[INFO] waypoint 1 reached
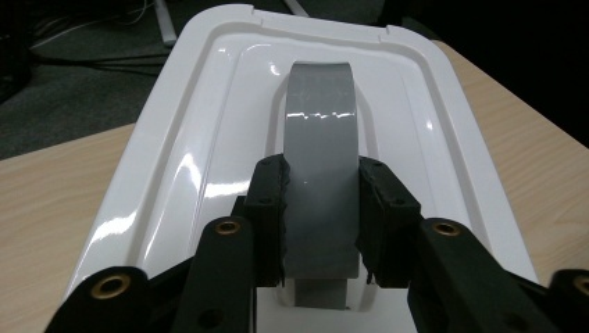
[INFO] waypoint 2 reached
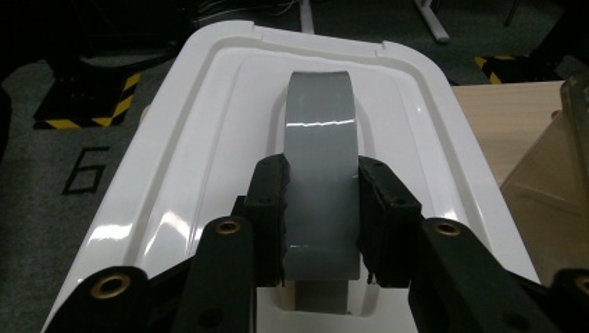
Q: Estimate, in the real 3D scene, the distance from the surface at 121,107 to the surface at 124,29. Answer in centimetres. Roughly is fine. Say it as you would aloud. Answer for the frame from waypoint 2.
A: forty-one centimetres
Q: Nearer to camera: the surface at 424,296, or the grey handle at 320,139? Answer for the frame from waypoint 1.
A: the surface at 424,296
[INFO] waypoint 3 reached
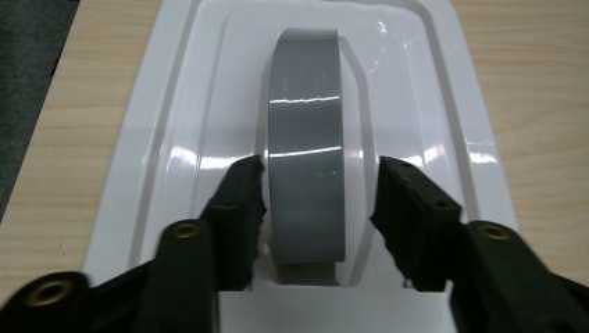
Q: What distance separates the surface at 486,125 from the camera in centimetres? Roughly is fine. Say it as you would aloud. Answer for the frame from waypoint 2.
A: thirty-nine centimetres
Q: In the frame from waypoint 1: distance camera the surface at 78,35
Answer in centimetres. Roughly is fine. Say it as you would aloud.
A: one hundred fifty-five centimetres
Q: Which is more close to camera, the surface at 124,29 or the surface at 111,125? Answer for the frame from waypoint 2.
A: the surface at 111,125
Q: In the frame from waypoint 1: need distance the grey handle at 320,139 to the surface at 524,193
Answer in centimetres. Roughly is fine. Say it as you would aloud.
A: thirty-six centimetres
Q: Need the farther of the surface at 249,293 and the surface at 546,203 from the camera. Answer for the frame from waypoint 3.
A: the surface at 546,203
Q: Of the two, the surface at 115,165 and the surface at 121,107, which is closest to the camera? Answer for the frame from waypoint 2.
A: the surface at 115,165
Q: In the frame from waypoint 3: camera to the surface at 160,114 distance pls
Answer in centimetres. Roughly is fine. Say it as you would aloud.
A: fourteen centimetres
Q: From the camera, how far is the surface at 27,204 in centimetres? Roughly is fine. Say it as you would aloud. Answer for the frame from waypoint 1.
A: thirty-one centimetres
